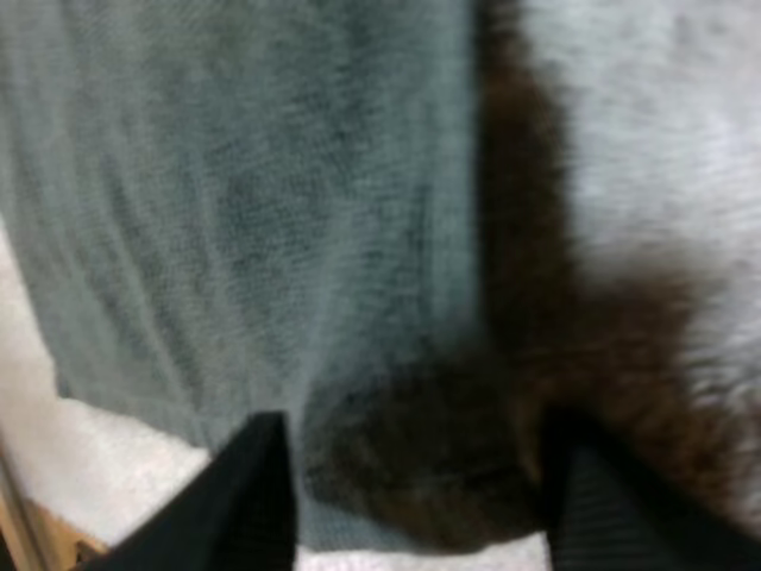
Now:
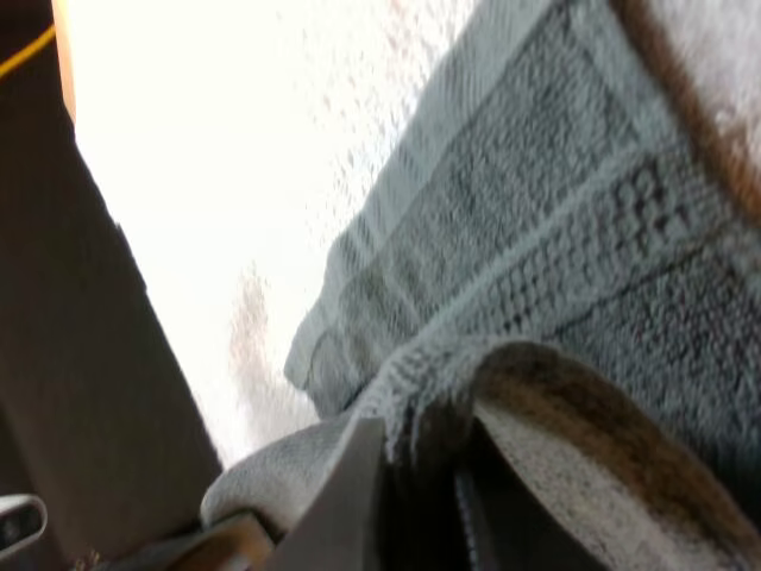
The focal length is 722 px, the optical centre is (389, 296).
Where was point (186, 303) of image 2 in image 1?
out of view
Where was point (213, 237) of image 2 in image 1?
out of view
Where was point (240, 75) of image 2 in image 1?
out of view
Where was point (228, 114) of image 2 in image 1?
out of view
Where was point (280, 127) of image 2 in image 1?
out of view
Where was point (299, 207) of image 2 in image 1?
out of view
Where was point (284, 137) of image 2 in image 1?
out of view
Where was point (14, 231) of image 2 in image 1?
out of view
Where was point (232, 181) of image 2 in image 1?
out of view
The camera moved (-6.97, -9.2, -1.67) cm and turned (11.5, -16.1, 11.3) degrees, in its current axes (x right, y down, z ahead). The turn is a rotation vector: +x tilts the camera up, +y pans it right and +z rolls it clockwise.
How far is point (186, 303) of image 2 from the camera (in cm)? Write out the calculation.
Same point in image 1: out of view, so can't triangulate
Depth: about 57.1 cm
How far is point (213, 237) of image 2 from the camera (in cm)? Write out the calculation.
Same point in image 1: out of view, so can't triangulate
Depth: about 44.1 cm
